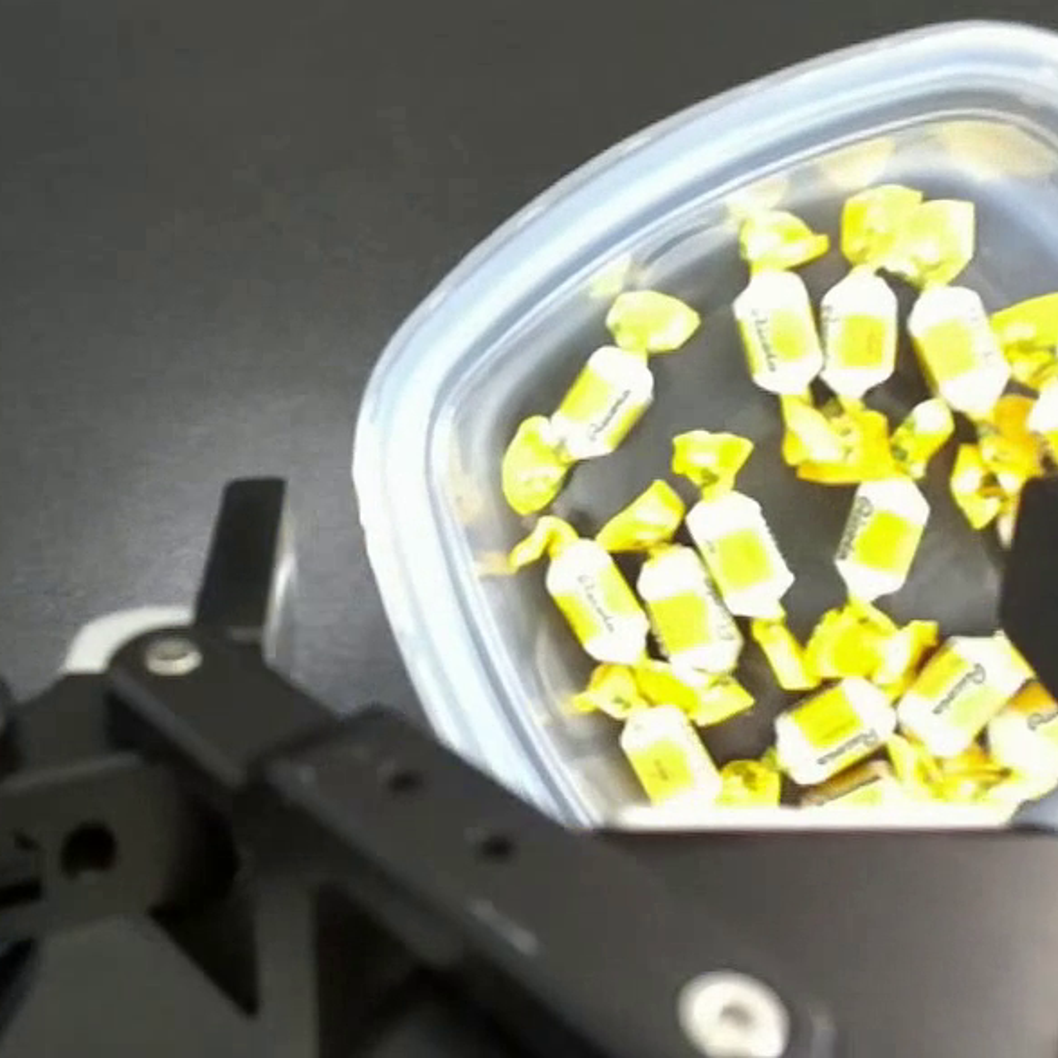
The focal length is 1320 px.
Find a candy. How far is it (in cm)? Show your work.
Position in the image: (833, 727)
Edges: (779, 760), (885, 699)
Size in pixels = √((885 - 779)² + (760 - 699)²) = 122 px
Actual size ≈ 2.6 cm
Depth = focal length × actual size / size in pixels = 1320 × 2.6 / 122 = 28.1 cm
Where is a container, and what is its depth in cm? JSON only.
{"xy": [977, 109], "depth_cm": 25.0}
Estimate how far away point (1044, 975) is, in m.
0.082
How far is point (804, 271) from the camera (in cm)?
29.1
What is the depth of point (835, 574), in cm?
29.1
